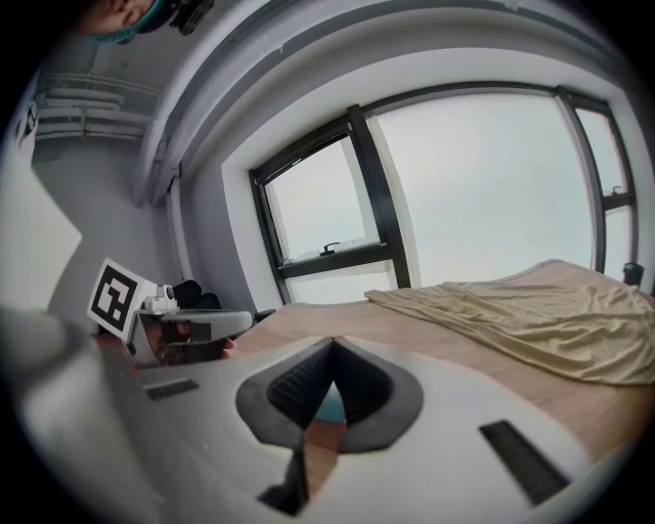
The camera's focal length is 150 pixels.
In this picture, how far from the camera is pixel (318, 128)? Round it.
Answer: ~86 cm
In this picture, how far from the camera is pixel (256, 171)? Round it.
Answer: ~114 cm
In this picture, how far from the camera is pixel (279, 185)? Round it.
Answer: ~115 cm
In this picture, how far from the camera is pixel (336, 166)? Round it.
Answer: ~94 cm
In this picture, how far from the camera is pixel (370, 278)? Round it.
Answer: ~99 cm
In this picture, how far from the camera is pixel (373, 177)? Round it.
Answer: ~78 cm
